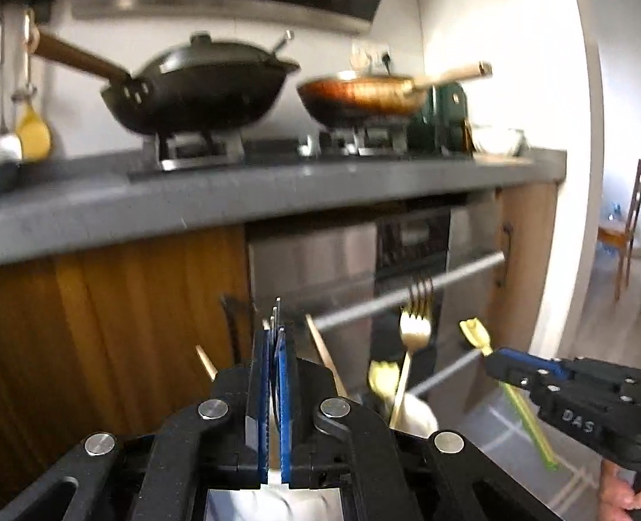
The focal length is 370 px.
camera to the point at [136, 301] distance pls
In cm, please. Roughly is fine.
36
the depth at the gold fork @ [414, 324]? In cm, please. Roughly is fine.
32
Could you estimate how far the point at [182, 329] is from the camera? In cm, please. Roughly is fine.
40
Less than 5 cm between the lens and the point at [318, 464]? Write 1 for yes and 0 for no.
0
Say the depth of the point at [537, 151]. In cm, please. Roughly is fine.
99
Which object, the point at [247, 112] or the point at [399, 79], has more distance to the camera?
point at [399, 79]
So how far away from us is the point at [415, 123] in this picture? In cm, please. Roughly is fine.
112
